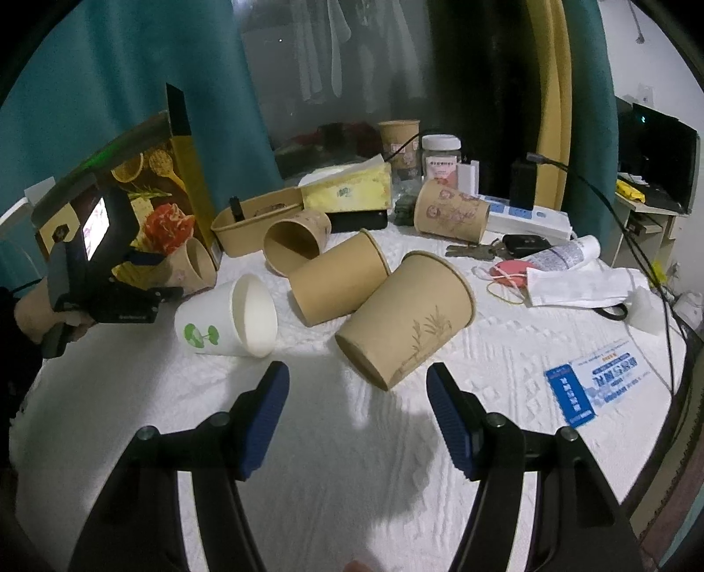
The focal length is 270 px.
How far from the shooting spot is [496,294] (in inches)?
9.42

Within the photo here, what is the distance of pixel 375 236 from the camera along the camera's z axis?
1.194 feet

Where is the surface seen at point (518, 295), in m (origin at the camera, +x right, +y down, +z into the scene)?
(0.160, 0.001, 0.230)

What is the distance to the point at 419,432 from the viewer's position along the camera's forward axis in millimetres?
155

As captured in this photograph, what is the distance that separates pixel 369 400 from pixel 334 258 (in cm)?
11.7

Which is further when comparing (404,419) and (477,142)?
(477,142)

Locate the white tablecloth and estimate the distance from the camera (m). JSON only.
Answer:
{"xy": [352, 462], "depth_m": 0.147}

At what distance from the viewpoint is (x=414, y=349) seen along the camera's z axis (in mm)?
159

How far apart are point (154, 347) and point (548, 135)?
92.6 cm

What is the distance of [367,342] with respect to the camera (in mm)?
156

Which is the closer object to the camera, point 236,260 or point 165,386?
point 165,386

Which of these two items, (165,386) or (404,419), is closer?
(404,419)

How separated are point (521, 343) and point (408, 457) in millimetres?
130

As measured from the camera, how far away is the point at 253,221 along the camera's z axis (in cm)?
36.1

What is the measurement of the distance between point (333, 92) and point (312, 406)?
1.000 meters

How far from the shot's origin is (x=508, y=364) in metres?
0.179

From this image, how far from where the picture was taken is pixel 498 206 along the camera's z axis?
0.328 metres

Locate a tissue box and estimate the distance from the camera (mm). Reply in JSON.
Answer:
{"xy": [348, 189], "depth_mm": 339}

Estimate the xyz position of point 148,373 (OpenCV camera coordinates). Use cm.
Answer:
(-22.9, 8.7, 22.4)

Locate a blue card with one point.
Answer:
[590, 383]
